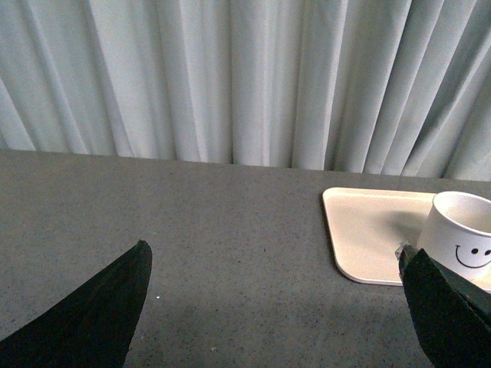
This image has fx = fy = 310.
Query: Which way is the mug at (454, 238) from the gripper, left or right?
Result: right
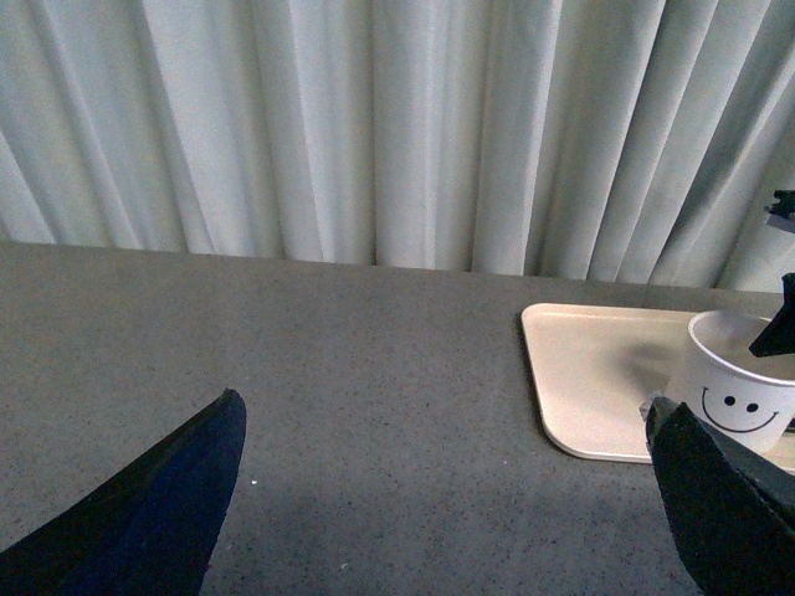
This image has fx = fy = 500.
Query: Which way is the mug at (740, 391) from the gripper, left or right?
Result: right
